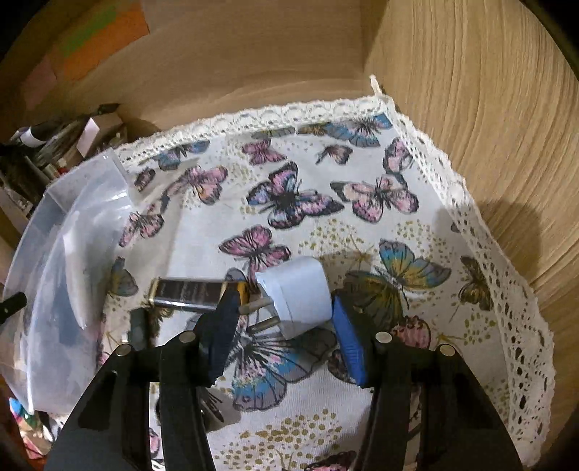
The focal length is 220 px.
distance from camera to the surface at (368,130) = 0.229 metres
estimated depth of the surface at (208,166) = 0.235 metres
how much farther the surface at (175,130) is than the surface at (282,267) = 0.153 metres
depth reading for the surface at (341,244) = 0.157 metres
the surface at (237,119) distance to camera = 0.262 metres
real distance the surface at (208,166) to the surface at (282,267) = 0.178 metres
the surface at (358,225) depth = 0.165 metres
